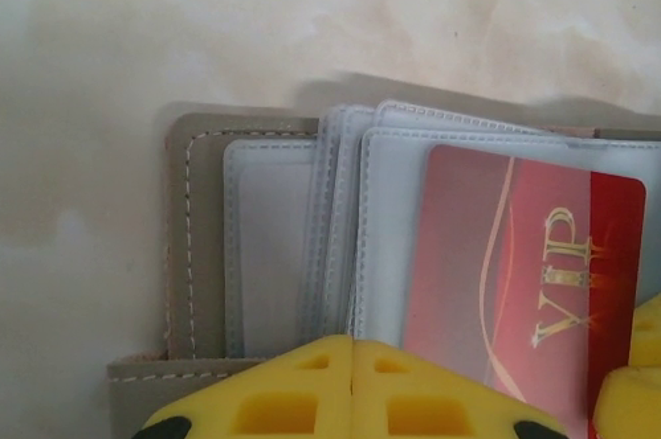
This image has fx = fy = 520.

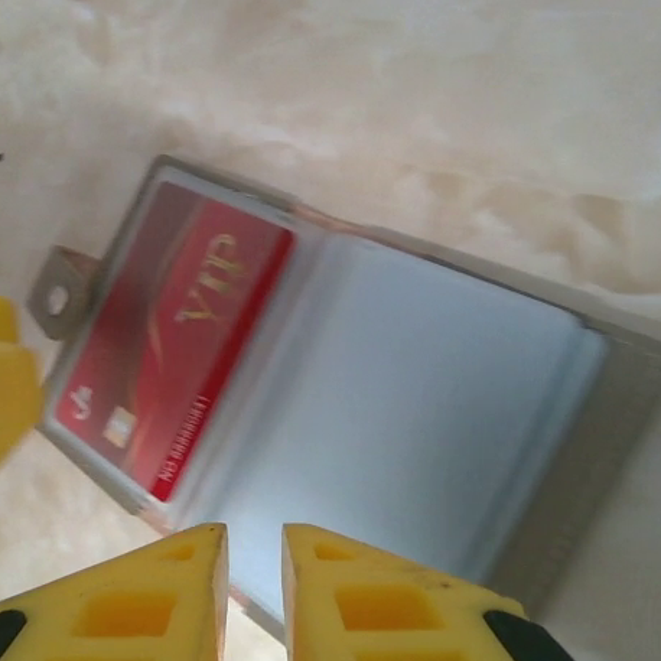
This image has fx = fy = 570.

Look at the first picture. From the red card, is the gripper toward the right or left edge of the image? Left.
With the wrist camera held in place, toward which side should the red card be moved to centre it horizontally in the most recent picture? Right.
